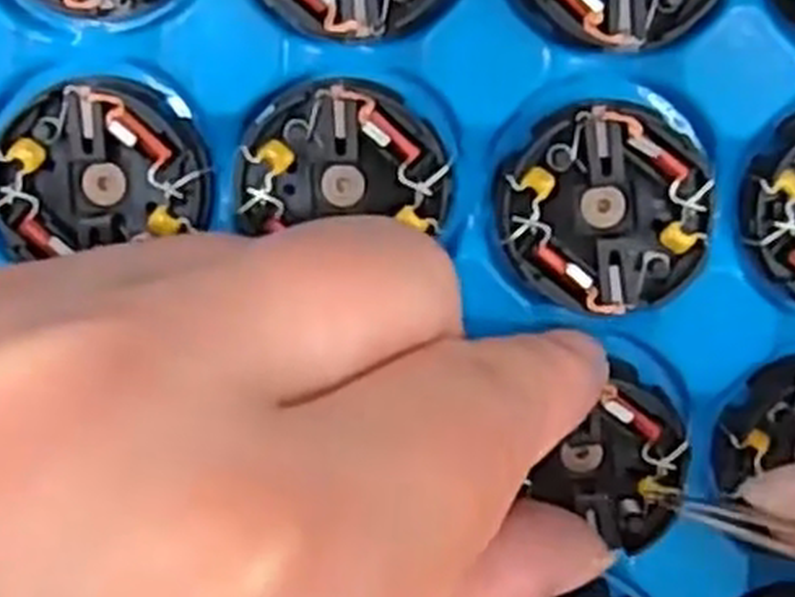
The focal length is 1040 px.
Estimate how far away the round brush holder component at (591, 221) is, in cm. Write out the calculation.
Edges: (494, 207), (712, 207)
Real span ~ 3.3 cm
Apparent span = 712 - 494 = 218 px
Distance = focal length * real span / apparent span = 1040 * 3.3 / 218 = 15.7 cm
